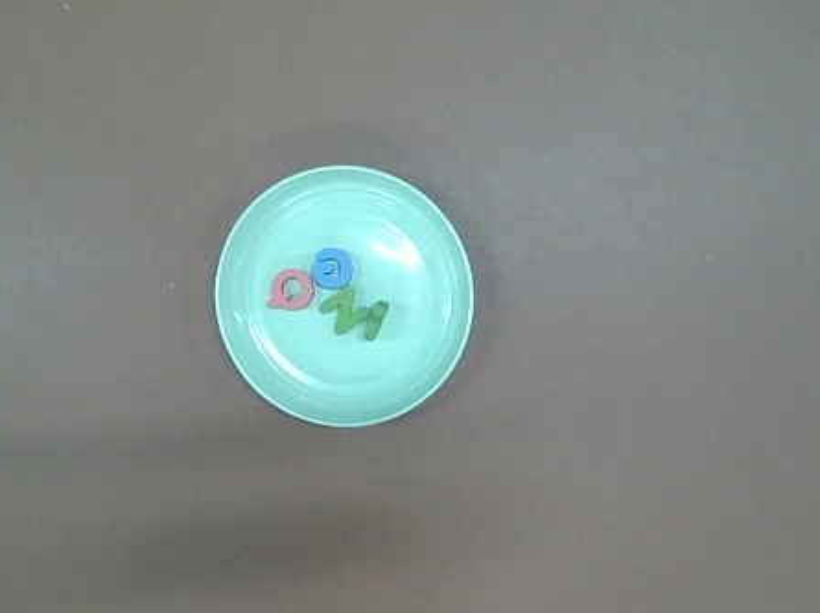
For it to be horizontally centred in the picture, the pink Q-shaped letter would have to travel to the right.
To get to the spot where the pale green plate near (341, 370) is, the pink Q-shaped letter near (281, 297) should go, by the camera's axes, 1.8 inches to the right, 2.3 inches down and 0.5 inches forward.
